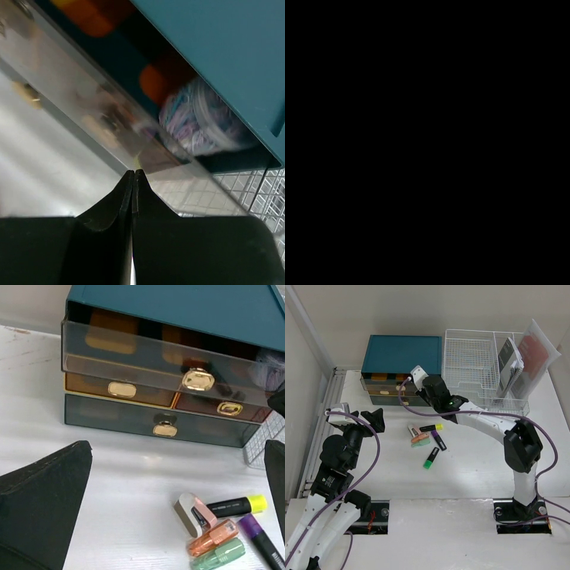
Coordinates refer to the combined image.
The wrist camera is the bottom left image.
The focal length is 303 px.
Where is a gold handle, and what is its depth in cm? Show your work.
Position in the image: (198, 379)
Edge pixels: (182, 379), (214, 379)
Apparent span = 214 - 182 = 32 px
True span ≈ 4.4 cm
Distance from the camera = focal length * true span / apparent span = 303 * 4.4 / 32 = 41.7 cm
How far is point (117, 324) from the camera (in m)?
0.373
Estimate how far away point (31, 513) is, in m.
0.092
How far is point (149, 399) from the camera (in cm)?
46.0
